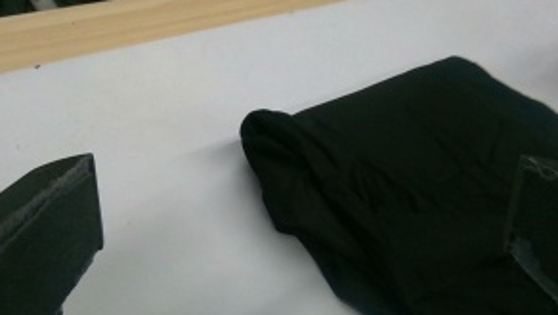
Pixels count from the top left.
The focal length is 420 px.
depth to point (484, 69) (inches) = 12.6
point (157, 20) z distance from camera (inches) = 13.4
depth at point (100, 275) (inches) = 6.7
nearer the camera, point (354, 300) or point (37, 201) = point (37, 201)
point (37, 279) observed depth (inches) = 2.6
